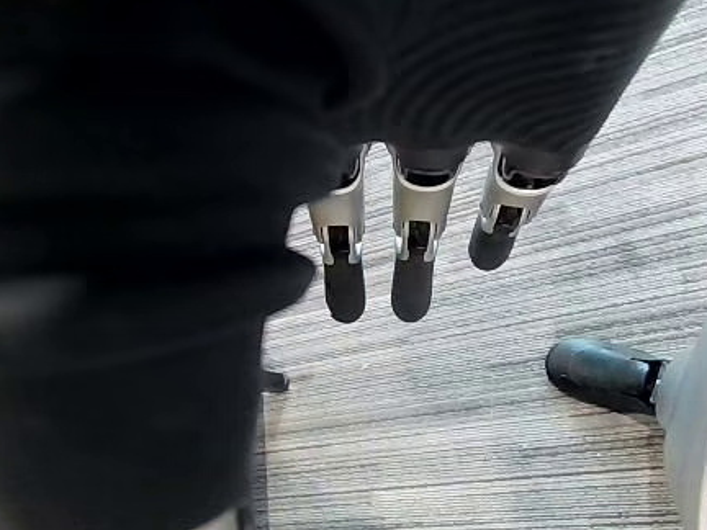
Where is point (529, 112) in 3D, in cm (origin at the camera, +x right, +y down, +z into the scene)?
(2.7, -2.3, 7.6)

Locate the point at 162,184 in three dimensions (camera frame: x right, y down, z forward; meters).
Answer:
(-0.017, -0.007, 0.047)

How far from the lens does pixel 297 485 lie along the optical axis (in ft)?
2.042

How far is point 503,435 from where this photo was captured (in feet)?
1.716

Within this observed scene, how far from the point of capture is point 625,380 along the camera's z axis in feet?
1.494

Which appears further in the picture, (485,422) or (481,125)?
(485,422)

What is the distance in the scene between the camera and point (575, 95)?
0.074 meters

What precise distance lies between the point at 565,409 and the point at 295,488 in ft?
1.167

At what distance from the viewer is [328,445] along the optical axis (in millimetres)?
617

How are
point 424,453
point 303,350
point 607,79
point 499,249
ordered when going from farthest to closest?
1. point 303,350
2. point 424,453
3. point 499,249
4. point 607,79

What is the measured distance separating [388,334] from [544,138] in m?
0.547

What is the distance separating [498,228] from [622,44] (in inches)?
3.21

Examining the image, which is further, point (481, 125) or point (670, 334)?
point (670, 334)

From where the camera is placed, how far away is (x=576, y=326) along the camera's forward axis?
20.52 inches

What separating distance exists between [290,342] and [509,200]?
0.585 meters

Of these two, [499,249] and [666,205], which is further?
[666,205]

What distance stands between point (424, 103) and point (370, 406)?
56.9 cm

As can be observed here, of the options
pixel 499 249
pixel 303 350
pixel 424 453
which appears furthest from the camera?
pixel 303 350

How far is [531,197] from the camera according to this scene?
124mm

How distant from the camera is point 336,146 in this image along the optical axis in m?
0.065

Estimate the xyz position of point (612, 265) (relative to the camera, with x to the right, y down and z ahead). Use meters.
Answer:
(0.281, 0.001, 0.522)

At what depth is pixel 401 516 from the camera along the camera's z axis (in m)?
0.549

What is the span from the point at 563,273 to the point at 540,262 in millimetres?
29
